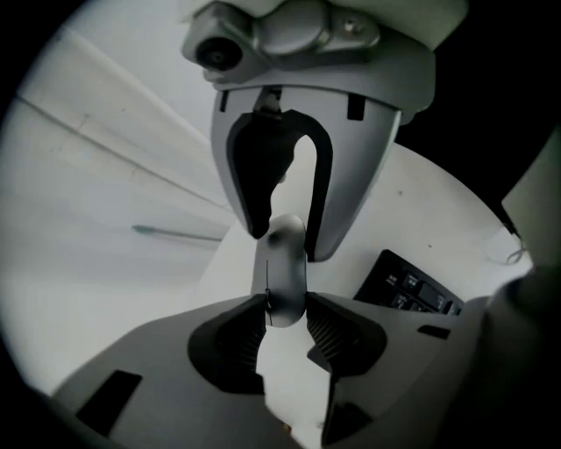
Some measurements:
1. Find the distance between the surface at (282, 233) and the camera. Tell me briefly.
Approximately 119 mm.
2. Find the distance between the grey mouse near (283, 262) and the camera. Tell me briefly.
Approximately 107 mm.
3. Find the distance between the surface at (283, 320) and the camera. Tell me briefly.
Approximately 92 mm.
